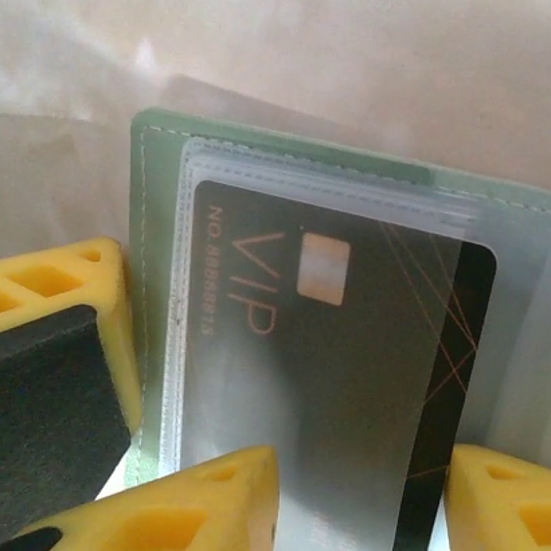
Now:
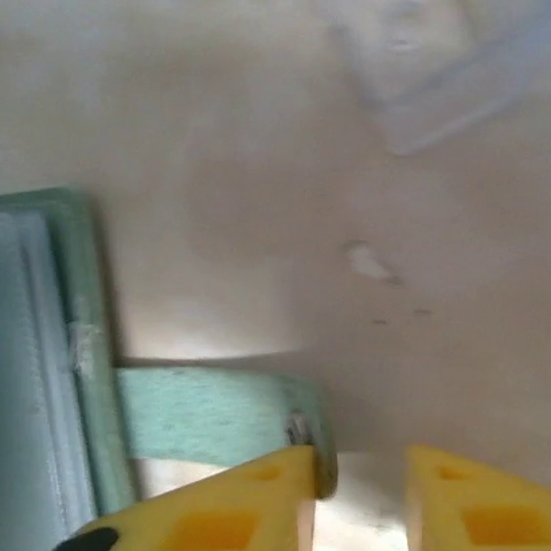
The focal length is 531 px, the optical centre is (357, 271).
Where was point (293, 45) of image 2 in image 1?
out of view
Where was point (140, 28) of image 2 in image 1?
out of view
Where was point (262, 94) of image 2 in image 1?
out of view
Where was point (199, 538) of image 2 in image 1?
on the gripper
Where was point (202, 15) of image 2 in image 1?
out of view
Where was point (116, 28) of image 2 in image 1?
out of view
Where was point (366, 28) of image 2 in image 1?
out of view
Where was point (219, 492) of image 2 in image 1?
on the gripper
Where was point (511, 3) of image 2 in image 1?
out of view
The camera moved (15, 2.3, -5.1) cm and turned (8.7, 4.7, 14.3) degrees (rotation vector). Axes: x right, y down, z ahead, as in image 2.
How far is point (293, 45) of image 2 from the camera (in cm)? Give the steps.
In image 1: out of view, so can't triangulate
Depth by eye ≈ 9.8 cm
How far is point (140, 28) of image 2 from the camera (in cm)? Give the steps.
In image 1: out of view, so can't triangulate
Depth by eye ≈ 10.7 cm
